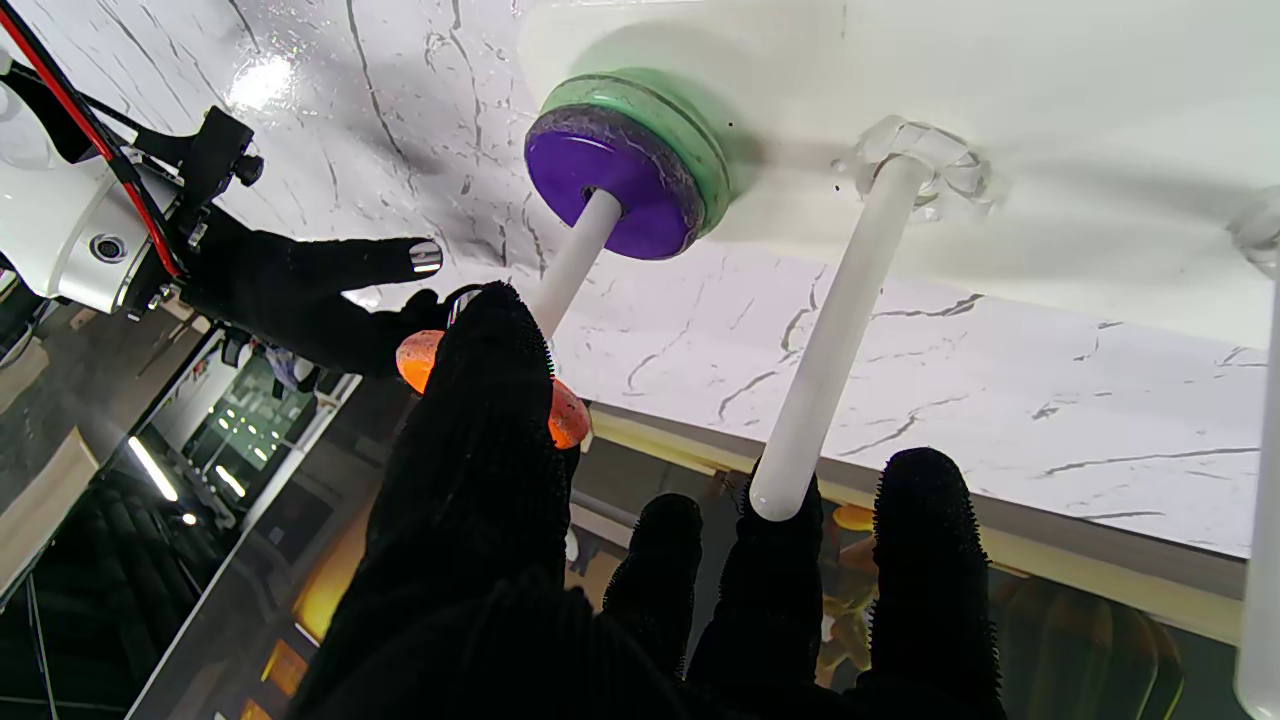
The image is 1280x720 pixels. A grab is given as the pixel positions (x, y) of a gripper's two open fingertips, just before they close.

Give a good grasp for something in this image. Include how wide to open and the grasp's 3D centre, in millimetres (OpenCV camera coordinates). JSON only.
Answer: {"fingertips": [[825, 261], [946, 231]], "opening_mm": 30, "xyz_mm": [59, -29, 124]}

